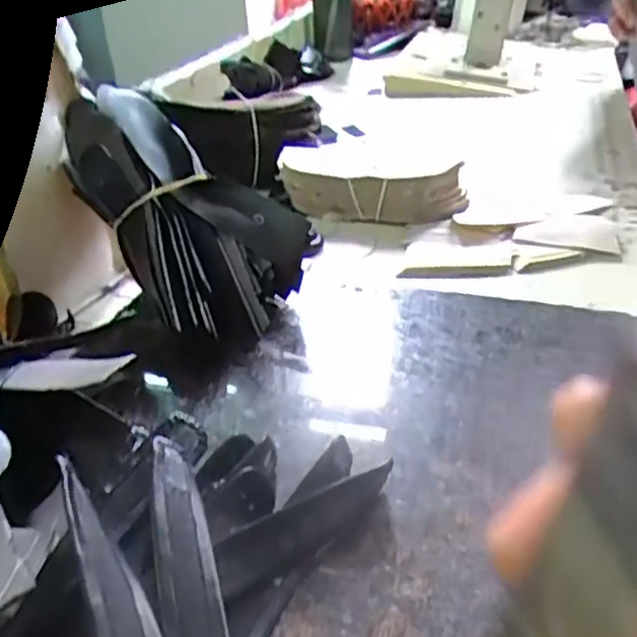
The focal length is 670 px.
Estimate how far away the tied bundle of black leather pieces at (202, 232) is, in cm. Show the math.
Edge pixels: (66, 111), (297, 289)
Physical span ≈ 19.1 cm
Apparent span = √((297 − 66)² + (289 − 111)²) = 292 px
Depth = focal length × physical span ÷ apparent span = 670 × 19.1 ÷ 292 = 43.8 cm
